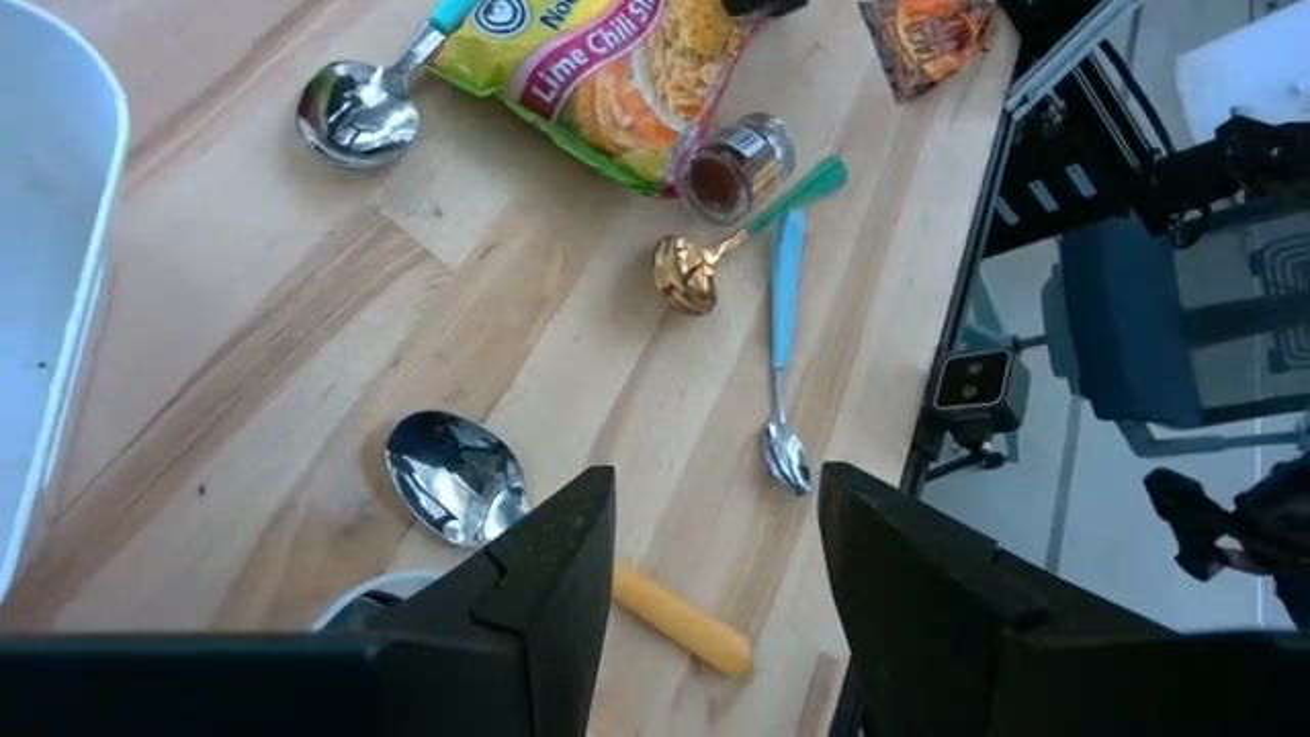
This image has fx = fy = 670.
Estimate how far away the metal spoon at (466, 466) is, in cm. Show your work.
Actual span ~ 4.0 cm
Edges: (410, 506), (503, 440)
Apparent span = sqrt((503 - 410)**2 + (506 - 440)**2) = 114 px
Distance = focal length * actual span / apparent span = 670 * 4.0 / 114 = 23.5 cm
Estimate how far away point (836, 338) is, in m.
0.39
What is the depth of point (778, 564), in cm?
33.0
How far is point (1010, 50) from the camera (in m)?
0.60
